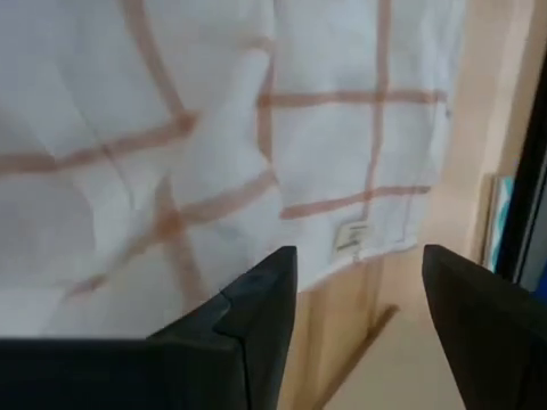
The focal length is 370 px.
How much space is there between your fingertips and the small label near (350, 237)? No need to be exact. 13 cm
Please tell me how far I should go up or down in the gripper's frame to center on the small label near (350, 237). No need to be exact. down 5 cm
